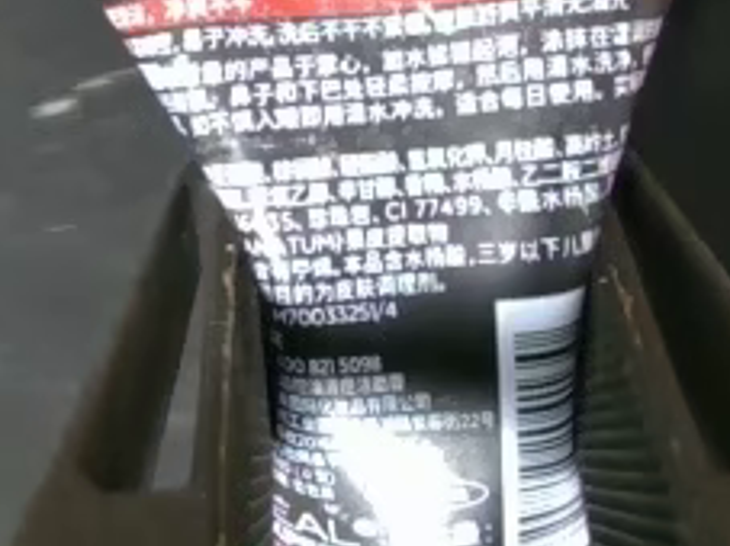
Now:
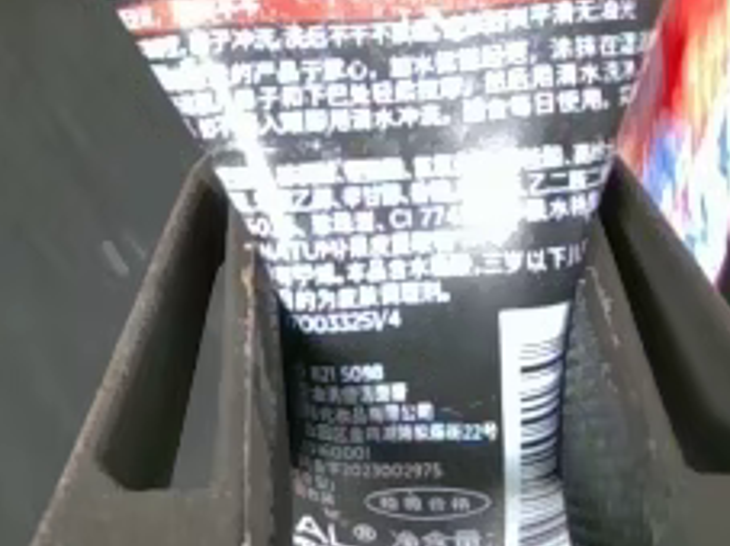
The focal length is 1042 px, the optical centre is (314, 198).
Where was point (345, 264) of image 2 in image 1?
moved
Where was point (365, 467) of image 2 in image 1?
moved
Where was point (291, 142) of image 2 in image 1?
moved
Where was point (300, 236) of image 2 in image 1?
moved
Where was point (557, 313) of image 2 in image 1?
moved
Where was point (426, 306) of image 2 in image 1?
moved
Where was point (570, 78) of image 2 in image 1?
moved
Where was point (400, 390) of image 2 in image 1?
moved
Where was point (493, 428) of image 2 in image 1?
moved
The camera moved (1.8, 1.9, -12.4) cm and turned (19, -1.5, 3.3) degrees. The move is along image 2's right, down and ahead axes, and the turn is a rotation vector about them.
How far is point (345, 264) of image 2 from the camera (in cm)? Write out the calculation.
Same point in image 1: it moved, so can't triangulate
Depth by eye ≈ 9.7 cm
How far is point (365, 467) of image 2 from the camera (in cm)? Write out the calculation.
Same point in image 1: it moved, so can't triangulate
Depth by eye ≈ 10.6 cm
